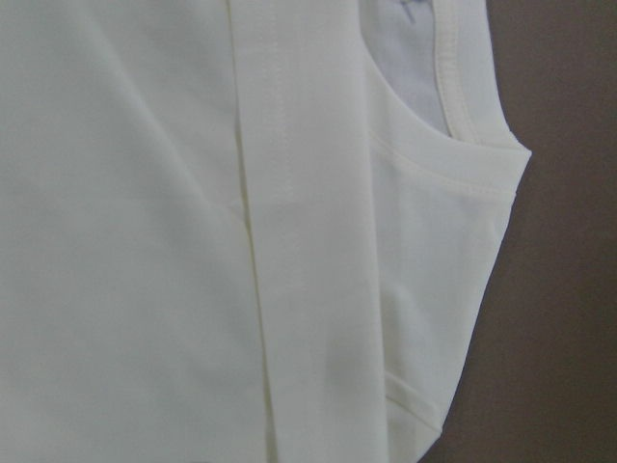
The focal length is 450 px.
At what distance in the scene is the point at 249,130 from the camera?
197mm

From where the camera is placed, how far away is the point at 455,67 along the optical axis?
0.21 m

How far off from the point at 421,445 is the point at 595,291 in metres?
0.11

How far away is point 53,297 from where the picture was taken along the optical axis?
0.613 feet

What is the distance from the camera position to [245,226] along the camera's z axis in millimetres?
194

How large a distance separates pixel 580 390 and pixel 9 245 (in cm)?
26.7

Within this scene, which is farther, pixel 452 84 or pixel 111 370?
pixel 452 84

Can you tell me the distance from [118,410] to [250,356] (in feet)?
0.19

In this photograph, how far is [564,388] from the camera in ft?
0.69

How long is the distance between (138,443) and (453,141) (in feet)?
0.63

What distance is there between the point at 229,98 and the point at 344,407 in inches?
5.65

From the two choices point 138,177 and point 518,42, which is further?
point 518,42

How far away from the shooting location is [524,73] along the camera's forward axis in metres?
0.22

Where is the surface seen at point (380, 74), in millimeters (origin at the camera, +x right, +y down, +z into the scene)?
(33, -72, 206)

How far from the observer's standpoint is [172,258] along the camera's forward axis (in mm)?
190

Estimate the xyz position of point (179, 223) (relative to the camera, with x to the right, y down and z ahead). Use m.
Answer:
(-0.055, -0.003, 0.190)

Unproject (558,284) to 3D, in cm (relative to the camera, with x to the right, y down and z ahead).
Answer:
(12.0, 2.6, 21.4)

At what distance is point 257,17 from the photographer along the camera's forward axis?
0.658ft

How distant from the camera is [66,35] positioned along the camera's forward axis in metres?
0.19

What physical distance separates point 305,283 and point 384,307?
38 millimetres
